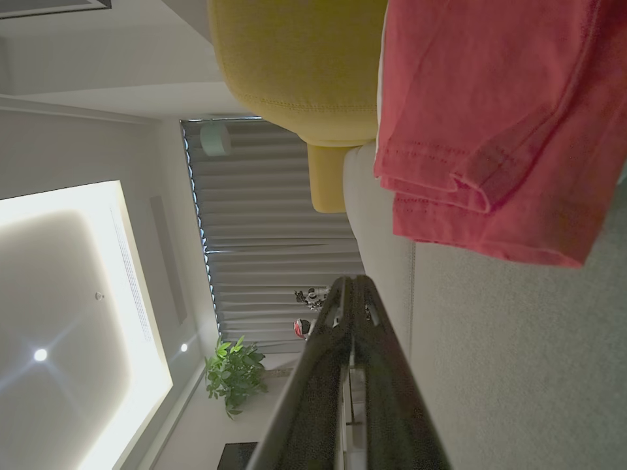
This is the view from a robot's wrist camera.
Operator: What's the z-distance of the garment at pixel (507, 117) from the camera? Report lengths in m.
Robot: 0.117 meters
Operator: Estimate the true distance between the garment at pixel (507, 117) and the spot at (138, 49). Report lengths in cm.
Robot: 212.9 centimeters
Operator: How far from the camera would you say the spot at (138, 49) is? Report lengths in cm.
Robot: 179.2 centimeters
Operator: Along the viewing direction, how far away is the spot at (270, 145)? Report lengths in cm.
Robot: 381.8 centimeters
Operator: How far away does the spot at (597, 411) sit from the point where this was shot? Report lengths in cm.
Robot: 12.2 centimeters
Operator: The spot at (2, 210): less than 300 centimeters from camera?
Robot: Yes
